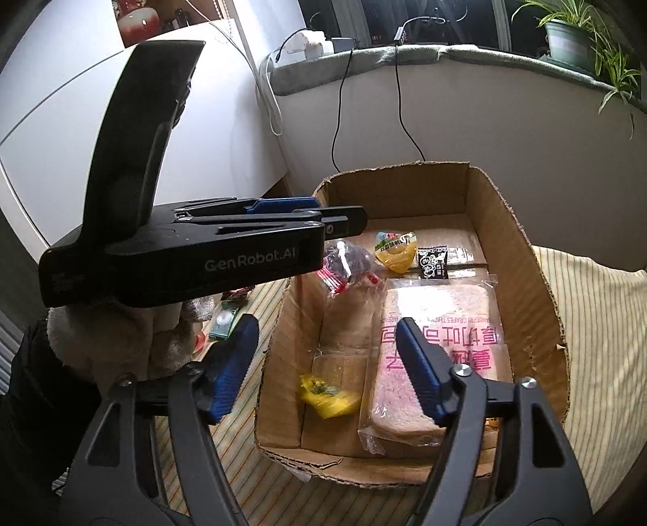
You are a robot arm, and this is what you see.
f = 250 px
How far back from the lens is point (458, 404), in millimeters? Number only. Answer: 58
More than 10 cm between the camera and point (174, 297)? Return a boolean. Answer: False
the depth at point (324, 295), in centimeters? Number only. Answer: 21.9
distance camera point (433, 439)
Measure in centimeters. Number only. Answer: 9.7
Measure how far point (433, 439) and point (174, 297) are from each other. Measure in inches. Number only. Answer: 5.4
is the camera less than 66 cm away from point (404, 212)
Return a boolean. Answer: True
